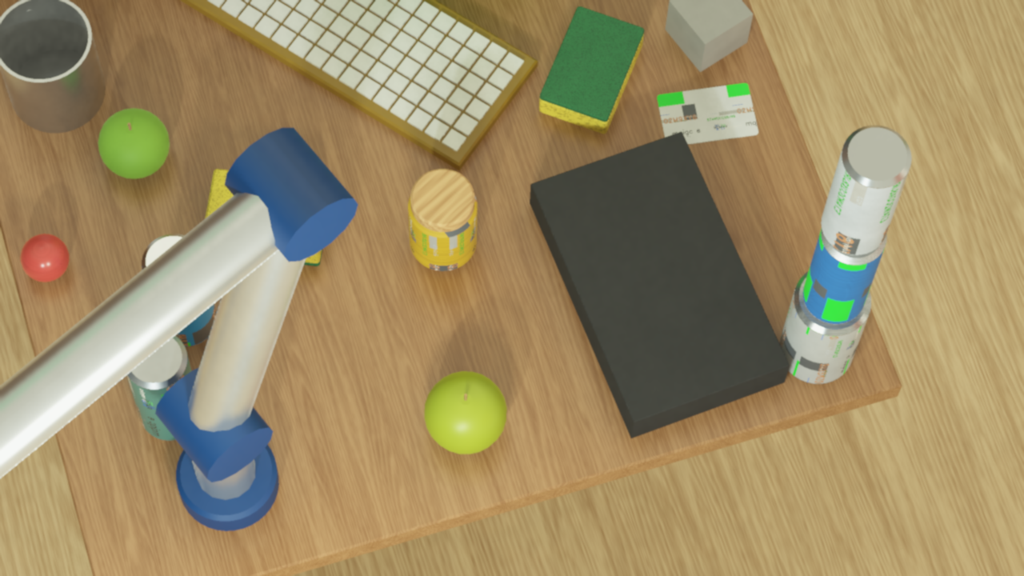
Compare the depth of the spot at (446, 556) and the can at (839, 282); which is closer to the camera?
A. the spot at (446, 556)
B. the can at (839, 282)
B
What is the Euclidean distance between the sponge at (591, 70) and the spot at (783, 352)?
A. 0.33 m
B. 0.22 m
A
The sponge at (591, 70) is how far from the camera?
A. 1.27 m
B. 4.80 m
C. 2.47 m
C
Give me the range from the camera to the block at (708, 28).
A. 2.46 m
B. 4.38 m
A
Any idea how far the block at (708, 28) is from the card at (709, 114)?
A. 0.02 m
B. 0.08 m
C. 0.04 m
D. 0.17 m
B
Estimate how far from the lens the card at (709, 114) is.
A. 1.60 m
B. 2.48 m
B
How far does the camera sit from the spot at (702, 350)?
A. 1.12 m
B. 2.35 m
B
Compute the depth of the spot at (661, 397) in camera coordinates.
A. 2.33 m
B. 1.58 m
A
